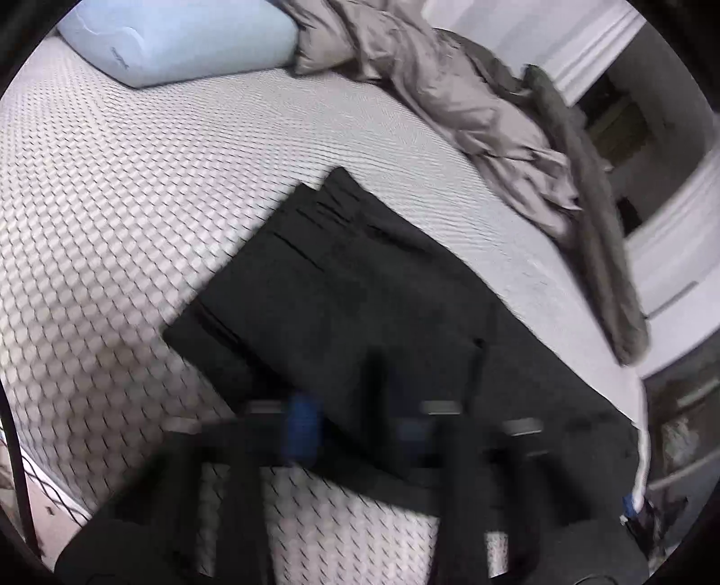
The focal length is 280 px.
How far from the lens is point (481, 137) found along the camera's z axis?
54.0 centimetres

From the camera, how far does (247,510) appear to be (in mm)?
41

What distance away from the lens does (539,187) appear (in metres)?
0.534

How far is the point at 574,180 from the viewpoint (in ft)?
1.925

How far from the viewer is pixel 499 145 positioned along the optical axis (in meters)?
0.541

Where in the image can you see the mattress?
[112, 216]

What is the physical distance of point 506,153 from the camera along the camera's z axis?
537 millimetres

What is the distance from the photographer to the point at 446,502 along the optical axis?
0.148ft
